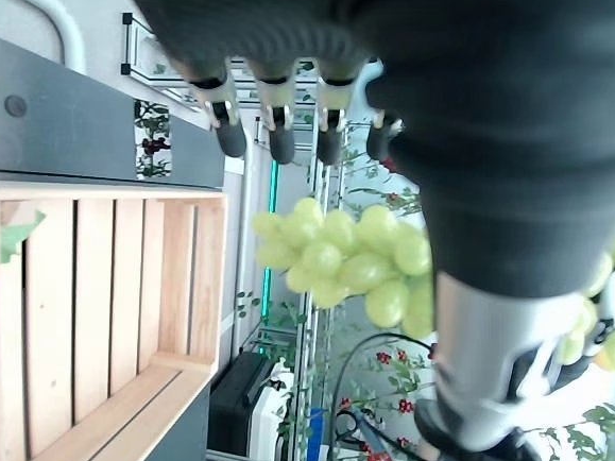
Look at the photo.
The camera sees pixel 468,341 at a depth of 91 millimeters.
The depth of pixel 535,284 is 74 millimeters.
As for pixel 440,246 and pixel 86,104, the farther away is pixel 86,104.
Pixel 220,19 has a depth from the camera of 79 millimeters.
The depth at pixel 294,54 is 93 millimeters.
Pixel 220,19 lies at a distance from pixel 440,246 of about 74 millimeters.
The z-distance from the camera to pixel 200,46 is 89 millimeters.
